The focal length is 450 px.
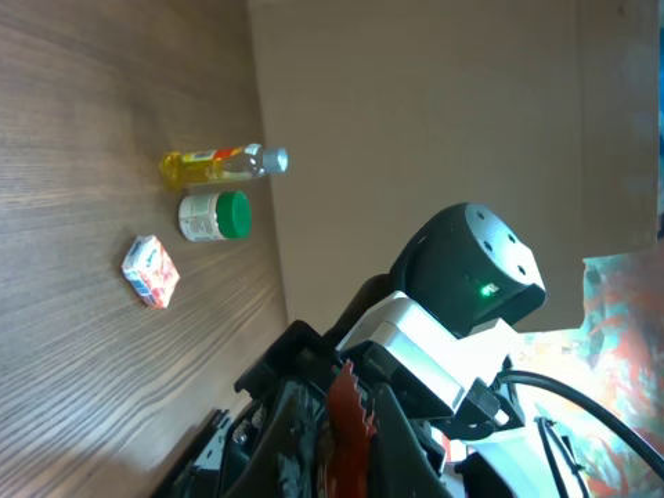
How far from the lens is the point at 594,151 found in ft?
2.89

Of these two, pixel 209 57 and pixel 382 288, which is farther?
pixel 209 57

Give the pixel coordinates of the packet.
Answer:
(347, 401)

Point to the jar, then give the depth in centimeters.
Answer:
[216,216], 60.8 centimeters

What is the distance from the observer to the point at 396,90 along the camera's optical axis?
0.92 m

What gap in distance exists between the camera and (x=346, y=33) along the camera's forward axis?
919 millimetres

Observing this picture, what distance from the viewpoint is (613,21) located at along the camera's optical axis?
0.83 m

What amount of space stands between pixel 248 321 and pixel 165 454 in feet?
1.01

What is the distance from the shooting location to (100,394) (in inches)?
17.97

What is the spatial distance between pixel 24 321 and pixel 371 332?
348 mm

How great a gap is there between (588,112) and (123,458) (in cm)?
96.0

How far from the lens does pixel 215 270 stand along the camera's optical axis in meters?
0.72

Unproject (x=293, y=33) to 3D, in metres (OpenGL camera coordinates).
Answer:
(-0.079, 0.449, -0.937)

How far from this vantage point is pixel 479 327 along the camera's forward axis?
252mm

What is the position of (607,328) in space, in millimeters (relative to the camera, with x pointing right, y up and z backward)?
(1193, -344, -1899)

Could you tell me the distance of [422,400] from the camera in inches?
6.44

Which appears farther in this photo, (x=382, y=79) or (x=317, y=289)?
(x=317, y=289)

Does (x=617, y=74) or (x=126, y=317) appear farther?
(x=617, y=74)
